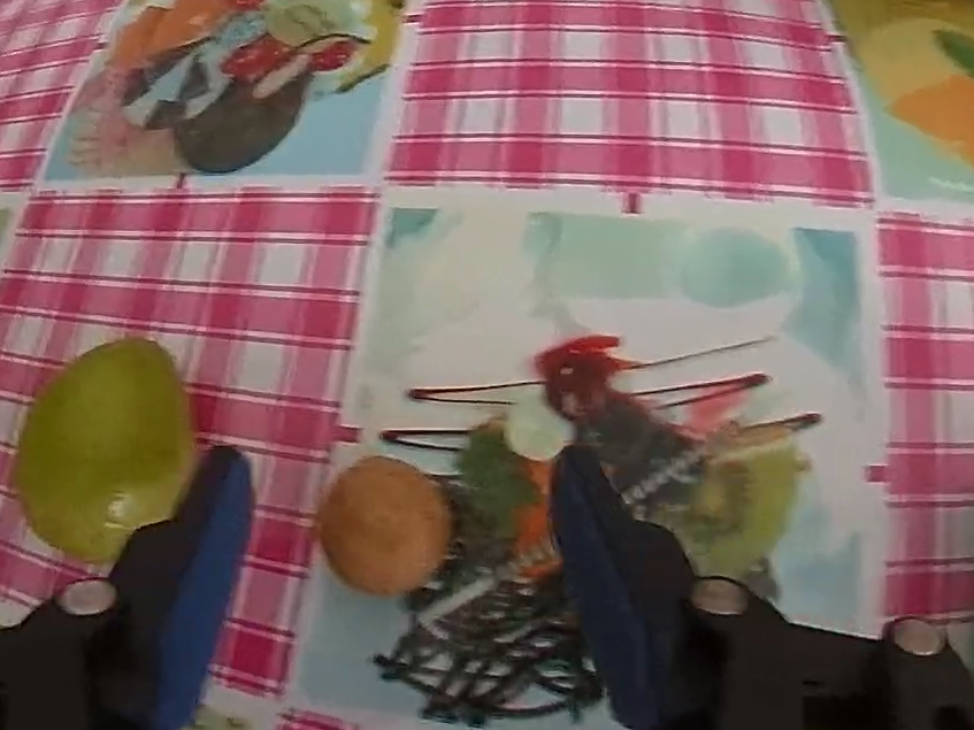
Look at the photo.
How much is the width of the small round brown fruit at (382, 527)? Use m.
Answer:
0.025 metres.
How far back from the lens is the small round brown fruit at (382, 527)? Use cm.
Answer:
12.3 centimetres.
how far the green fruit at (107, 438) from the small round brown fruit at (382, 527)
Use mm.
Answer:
58 millimetres.
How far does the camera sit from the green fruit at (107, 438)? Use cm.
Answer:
13.2 centimetres.
